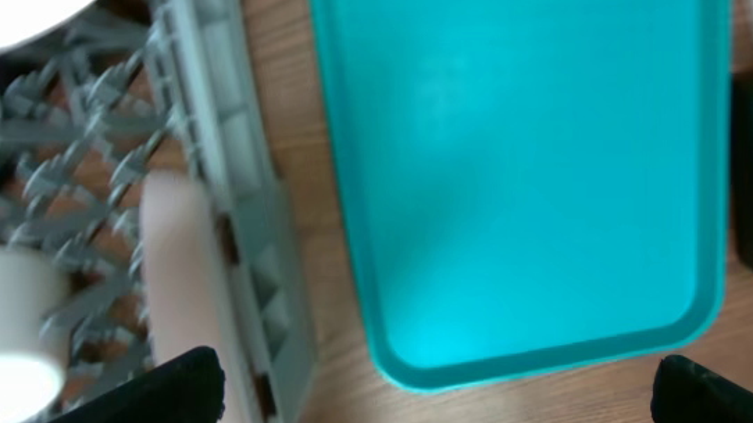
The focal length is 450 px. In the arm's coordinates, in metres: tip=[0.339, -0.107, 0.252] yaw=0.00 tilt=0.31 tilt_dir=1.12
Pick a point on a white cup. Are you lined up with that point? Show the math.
White cup: at (22, 337)
Spot straight below the gripper: (393, 197)
Error right in the image ≈ -0.198 m
Error up in the image ≈ -0.059 m
Image right, in the arm's axes = (cos(yaw), sin(yaw)) = (cos(0.00), sin(0.00)) = (1.000, 0.000)
Image up, in the arm's axes = (-sin(yaw), cos(yaw)) = (0.000, 1.000)
Move = error right · image right + error up · image up = -0.198 · (1.000, 0.000) + (-0.059) · (0.000, 1.000) = (-0.198, -0.059) m
Target = tip + move = (0.339, -0.107) + (-0.198, -0.059) = (0.141, -0.166) m
Distance to move = √((-0.198)² + (-0.059)²) = 0.207 m
Lined up (within 0.02 m)? 0.207 ≥ 0.02, so no
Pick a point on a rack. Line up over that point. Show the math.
Rack: at (217, 142)
Spot straight below the gripper: (393, 197)
Error right in the image ≈ -0.092 m
Error up in the image ≈ 0.043 m
Image right, in the arm's axes = (cos(yaw), sin(yaw)) = (cos(0.00), sin(0.00)) = (1.000, 0.000)
Image up, in the arm's axes = (-sin(yaw), cos(yaw)) = (0.000, 1.000)
Move = error right · image right + error up · image up = -0.092 · (1.000, 0.000) + 0.043 · (0.000, 1.000) = (-0.092, 0.043) m
Target = tip + move = (0.339, -0.107) + (-0.092, 0.043) = (0.247, -0.064) m
Distance to move = √((-0.092)² + 0.043²) = 0.102 m
Lined up to begin with (within 0.02 m)? 0.102 ≥ 0.02, so no
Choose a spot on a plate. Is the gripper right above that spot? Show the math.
Plate: at (184, 268)
Spot straight below the gripper: (393, 197)
Error right in the image ≈ -0.093 m
Error up in the image ≈ -0.008 m
Image right, in the arm's axes = (cos(yaw), sin(yaw)) = (cos(0.00), sin(0.00)) = (1.000, 0.000)
Image up, in the arm's axes = (-sin(yaw), cos(yaw)) = (0.000, 1.000)
Move = error right · image right + error up · image up = -0.093 · (1.000, 0.000) + (-0.008) · (0.000, 1.000) = (-0.093, -0.008) m
Target = tip + move = (0.339, -0.107) + (-0.093, -0.008) = (0.246, -0.115) m
Distance to move = √((-0.093)² + (-0.008)²) = 0.093 m
Lined up (within 0.02 m)? 0.093 ≥ 0.02, so no
